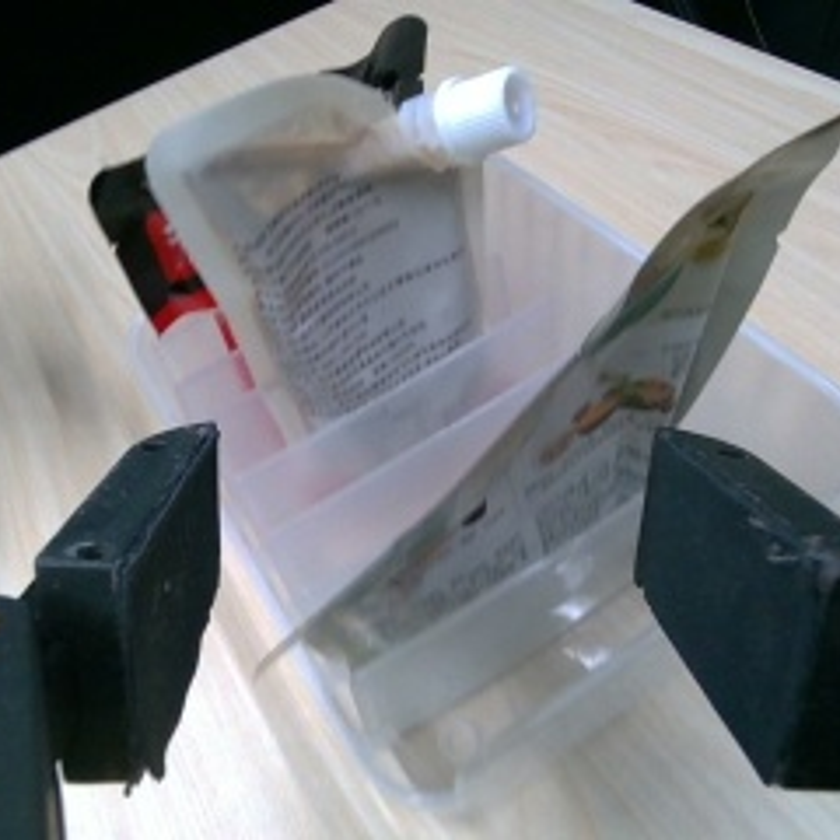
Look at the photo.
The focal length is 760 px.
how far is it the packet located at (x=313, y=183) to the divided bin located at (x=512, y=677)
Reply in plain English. It's about 16.3 cm.
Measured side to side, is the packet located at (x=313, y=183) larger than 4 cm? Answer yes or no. yes
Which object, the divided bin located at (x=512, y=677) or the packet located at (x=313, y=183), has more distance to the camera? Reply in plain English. It's the divided bin.
